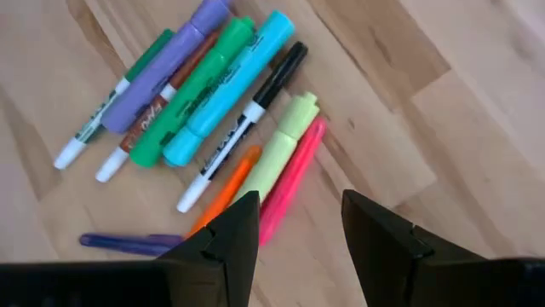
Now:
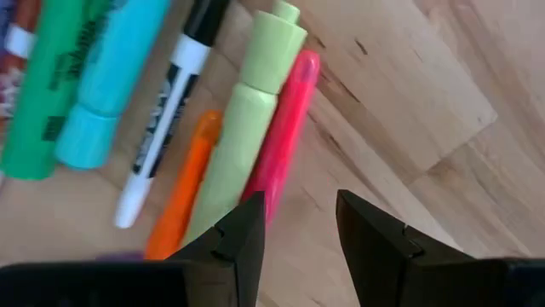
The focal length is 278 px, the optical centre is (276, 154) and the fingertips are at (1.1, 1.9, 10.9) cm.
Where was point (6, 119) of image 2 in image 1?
[141, 130]
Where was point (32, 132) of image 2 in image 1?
[155, 138]
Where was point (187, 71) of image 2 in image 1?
[249, 119]
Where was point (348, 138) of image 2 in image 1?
[338, 177]
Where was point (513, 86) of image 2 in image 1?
[446, 161]
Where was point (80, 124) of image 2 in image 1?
[183, 137]
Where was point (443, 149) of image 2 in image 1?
[402, 197]
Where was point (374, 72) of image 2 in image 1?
[358, 138]
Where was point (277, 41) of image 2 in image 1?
[302, 110]
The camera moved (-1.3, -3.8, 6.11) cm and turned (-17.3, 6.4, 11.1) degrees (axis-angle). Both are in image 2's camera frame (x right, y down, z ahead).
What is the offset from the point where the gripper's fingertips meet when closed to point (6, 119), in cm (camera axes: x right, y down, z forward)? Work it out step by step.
Same point in image 1: (141, 130)
Lens distortion: small
Without the rotation = (141, 130) rotated by (17.3, -6.4, -11.1) degrees = (79, 71)
Shift in x = 79 − 6 = 73 px
Pixels from centre = 79 − 276 = -197 px
Depth = (focal length × move right − pixels from centre × move ahead) / shift = (278 × (-1.3) − (-197) × 6.11) / 73 = (-361.4 − (-1203.67)) / 73 = 842.27 / 73 = 11.5 cm
Right of the camera = (x − centre x) × depth / focal length = (6 − 276) × 11.5 / 278 = -11.2 cm
Down from the camera = (y − centre y) × depth / focal length = (119 − 154) × 11.5 / 278 = -1.4 cm
Offset = (right, down, depth) − fingertips = (-11.2, -1.4, 11.5) − (1.1, 1.9, 10.9) = (-12.3, -3.3, 0.6) cm
Would the fingertips close on that exact spot? no
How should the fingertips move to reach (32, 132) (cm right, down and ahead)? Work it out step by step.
Same point in image 1: (155, 138)
Lens distortion: small
Without the rotation = (155, 138) rotated by (17.3, -6.4, -11.1) degrees = (98, 77)
Shift in x = 98 − 32 = 66 px
Pixels from centre = 98 − 276 = -178 px
Depth = (focal length × move right − pixels from centre × move ahead) / shift = (278 × (-1.3) − (-178) × 6.11) / 66 = (-361.4 − (-1087.58)) / 66 = 726.18 / 66 = 11.0 cm
Right of the camera = (x − centre x) × depth / focal length = (32 − 276) × 11.0 / 278 = -9.7 cm
Down from the camera = (y − centre y) × depth / focal length = (132 − 154) × 11.0 / 278 = -0.9 cm
Offset = (right, down, depth) − fingertips = (-9.7, -0.9, 11.0) − (1.1, 1.9, 10.9) = (-10.8, -2.8, 0.1) cm
Would the fingertips close on that exact spot? no
